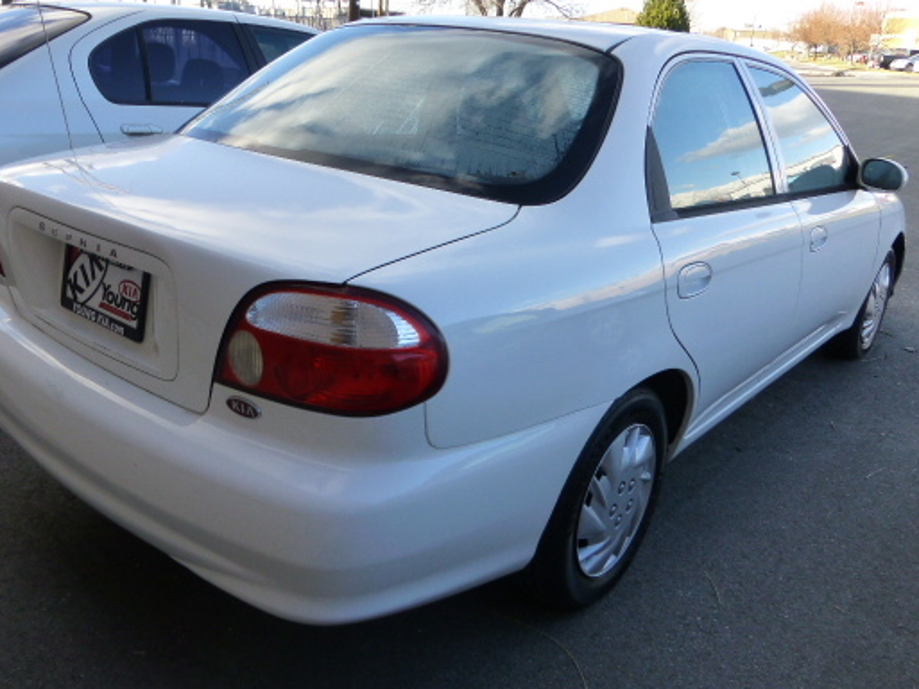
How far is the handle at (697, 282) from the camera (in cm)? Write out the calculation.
Opposite edges: (694, 262), (694, 297)
Real span ≈ 8.5 cm
Apparent span = 297 - 262 = 35 px
Focal length ≈ 790 px
Depth = focal length · real span / apparent span = 790 · 8.5 / 35 = 191.9 cm
